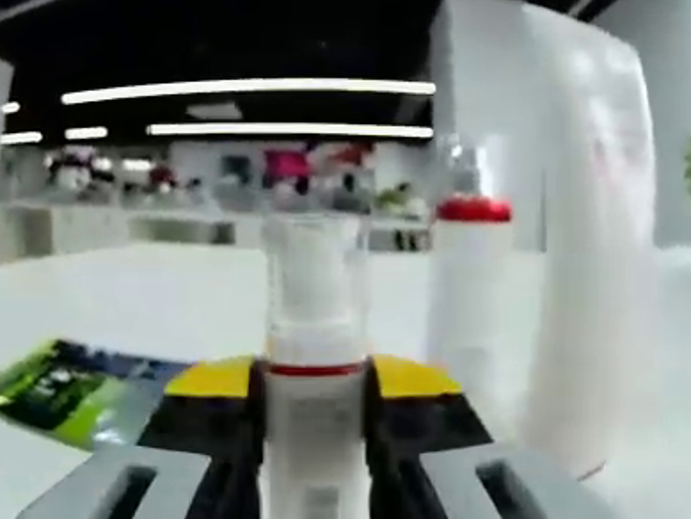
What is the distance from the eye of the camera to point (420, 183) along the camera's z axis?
15.427 ft

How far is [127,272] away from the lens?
0.533 meters

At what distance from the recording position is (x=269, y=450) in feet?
0.319

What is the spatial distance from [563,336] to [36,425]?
243 mm

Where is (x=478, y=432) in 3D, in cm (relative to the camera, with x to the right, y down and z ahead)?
(2.9, 3.8, 7.2)

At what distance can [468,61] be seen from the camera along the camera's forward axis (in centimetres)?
234.9

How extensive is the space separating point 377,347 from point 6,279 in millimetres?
497

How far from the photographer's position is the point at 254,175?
4431 mm

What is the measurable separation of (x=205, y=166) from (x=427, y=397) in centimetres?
467.3

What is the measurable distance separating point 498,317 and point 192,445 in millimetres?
162

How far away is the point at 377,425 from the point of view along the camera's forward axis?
82 millimetres

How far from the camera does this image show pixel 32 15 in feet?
7.204

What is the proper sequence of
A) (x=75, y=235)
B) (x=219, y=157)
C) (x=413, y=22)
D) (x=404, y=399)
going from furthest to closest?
(x=219, y=157) → (x=413, y=22) → (x=75, y=235) → (x=404, y=399)

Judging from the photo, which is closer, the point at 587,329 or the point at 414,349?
the point at 587,329

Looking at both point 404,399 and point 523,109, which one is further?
point 523,109

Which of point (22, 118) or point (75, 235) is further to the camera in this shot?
point (22, 118)

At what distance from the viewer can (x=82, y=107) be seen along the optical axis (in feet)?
12.257

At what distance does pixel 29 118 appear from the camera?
10.988 ft

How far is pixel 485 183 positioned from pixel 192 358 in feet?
0.803

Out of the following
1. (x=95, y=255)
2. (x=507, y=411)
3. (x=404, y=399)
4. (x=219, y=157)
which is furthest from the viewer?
(x=219, y=157)

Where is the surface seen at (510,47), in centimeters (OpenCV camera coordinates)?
(129.0, -152.7, 231.4)

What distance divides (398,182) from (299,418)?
4782mm

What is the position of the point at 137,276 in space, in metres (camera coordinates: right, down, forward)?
(-0.316, 0.036, 0.519)
